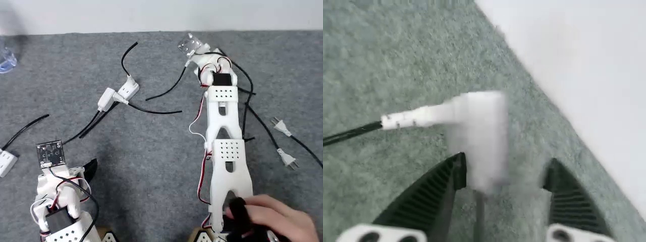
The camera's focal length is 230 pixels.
**Question:** How much extra depth does pixel x=426, y=168 have over pixel x=338, y=144?
**Answer:** Approximately 0.025 m.

**Question:** Taking depth into account, what's the distance between pixel x=532, y=145 and pixel x=533, y=126?
**Answer:** Approximately 0.019 m.

**Question:** what depth is pixel x=558, y=26 at
**Answer:** Approximately 0.188 m.

**Question:** Does pixel x=532, y=145 or pixel x=399, y=204 sit farther from the camera?
**Answer:** Pixel x=532, y=145.

**Question:** Could you estimate how far pixel x=533, y=126 is from the camera?
**Answer:** Approximately 0.212 m.

**Question:** Kindly provide the distance between pixel x=558, y=26 and pixel x=338, y=144.
**Answer:** Approximately 0.177 m.

**Question:** For the log: distance between pixel x=426, y=168 and pixel x=617, y=106?
**Answer:** Approximately 0.181 m.

**Question:** Range to pixel x=617, y=106?
**Answer:** Approximately 0.215 m.

